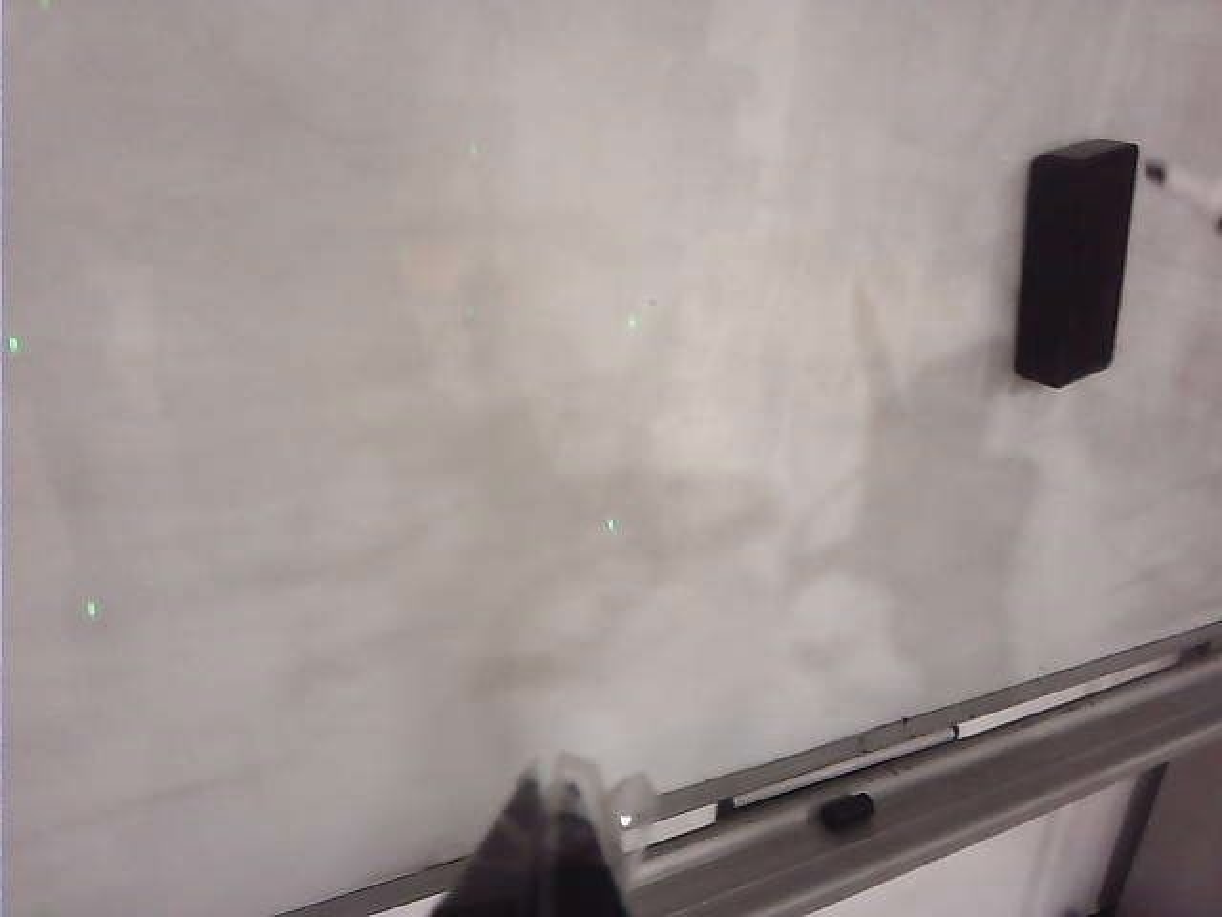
Prompt: Does a 3 centimetres opening suffice to grasp the black eraser across its width?
Response: no

Prompt: Seen from the camera, which is farther off, the white pen or the black eraser?
Response: That's the white pen.

Prompt: Please report the distance between the lens and the whiteboard tray. Give it in centimeters.
Response: Its depth is about 62.0 centimetres.

Prompt: What does the black eraser measure lengthwise in centimeters?
Response: 12.8 centimetres or so.

